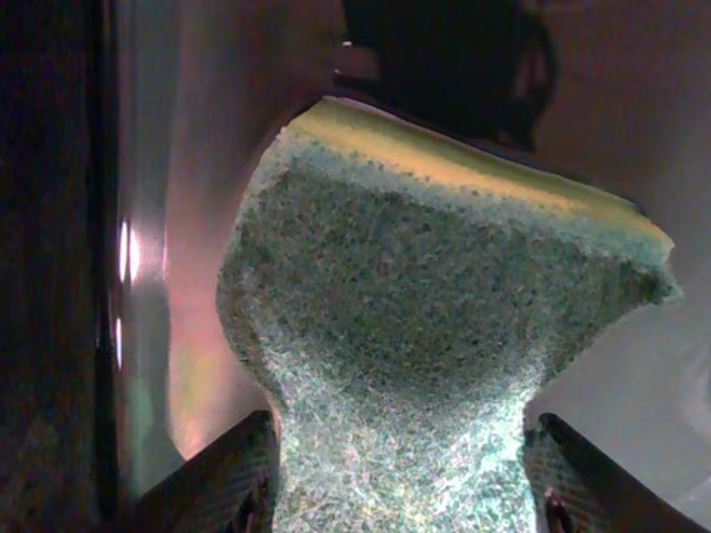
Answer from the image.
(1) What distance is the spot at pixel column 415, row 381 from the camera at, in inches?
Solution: About 3.2 in.
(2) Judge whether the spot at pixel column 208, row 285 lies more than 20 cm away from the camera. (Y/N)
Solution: N.
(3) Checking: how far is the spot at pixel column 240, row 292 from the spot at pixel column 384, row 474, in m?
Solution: About 0.043 m.
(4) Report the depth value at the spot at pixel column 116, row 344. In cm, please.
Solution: About 11.5 cm.
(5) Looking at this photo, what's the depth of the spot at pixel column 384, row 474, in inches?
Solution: About 3.5 in.
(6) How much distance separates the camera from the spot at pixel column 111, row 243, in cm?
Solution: About 10.4 cm.
